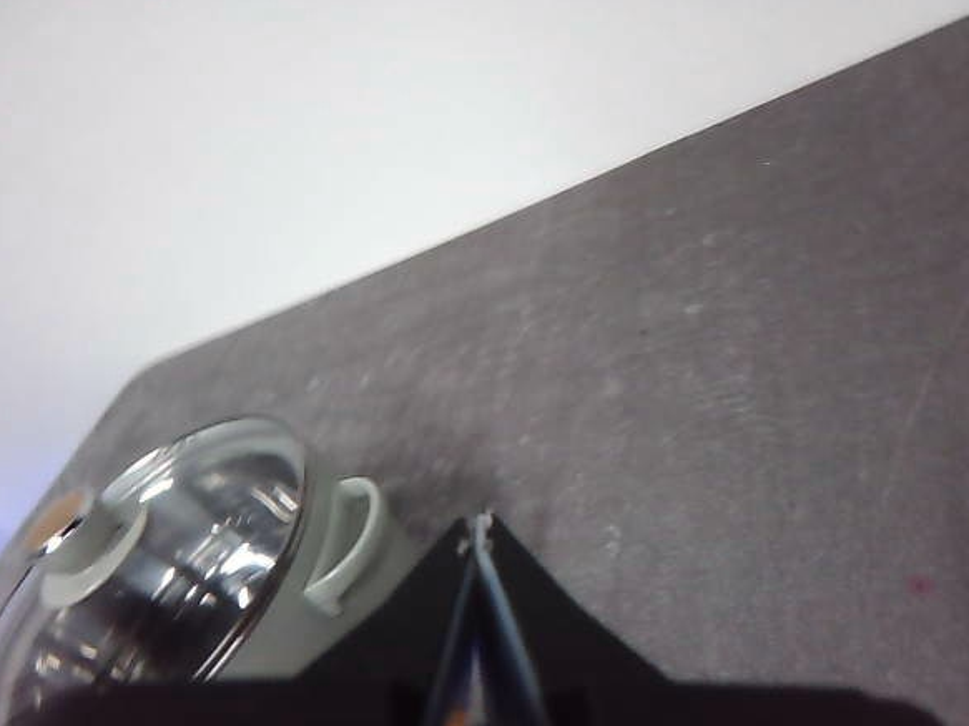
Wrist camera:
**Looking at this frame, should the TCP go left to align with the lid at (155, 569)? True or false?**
True.

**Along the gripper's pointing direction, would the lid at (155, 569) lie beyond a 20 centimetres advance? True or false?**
True.

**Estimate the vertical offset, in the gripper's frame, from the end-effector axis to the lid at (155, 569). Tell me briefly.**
22.0 centimetres down relative to the gripper axis.

